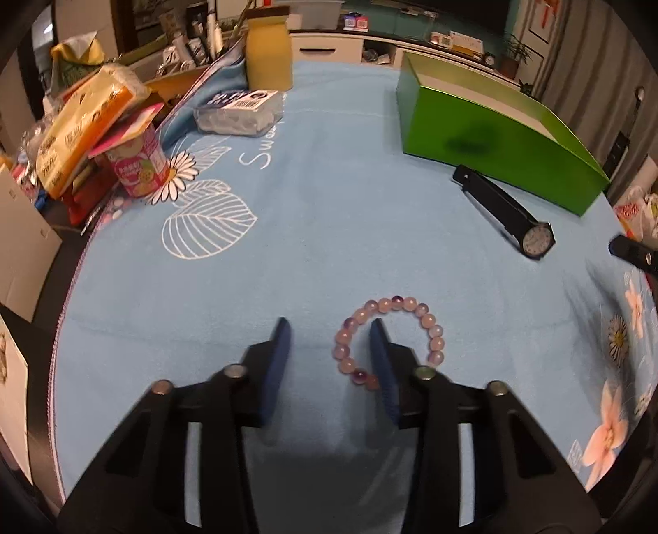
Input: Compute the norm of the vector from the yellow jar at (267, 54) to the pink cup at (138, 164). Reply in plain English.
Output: A straight line from the yellow jar at (267, 54) to the pink cup at (138, 164) would be 9.1 inches long.
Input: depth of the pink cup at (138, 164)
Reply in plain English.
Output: Looking through the camera, the pink cup at (138, 164) is about 6.1 inches away.
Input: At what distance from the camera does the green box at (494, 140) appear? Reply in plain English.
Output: The distance between the lens and the green box at (494, 140) is 7.0 inches.
